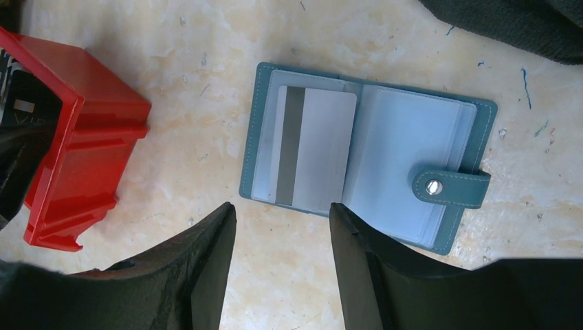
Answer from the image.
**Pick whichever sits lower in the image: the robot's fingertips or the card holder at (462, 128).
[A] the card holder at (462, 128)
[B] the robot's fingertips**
[B]

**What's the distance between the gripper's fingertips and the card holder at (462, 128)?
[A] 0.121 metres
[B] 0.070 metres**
[A]

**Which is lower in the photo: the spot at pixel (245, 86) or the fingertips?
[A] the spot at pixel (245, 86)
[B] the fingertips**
[B]

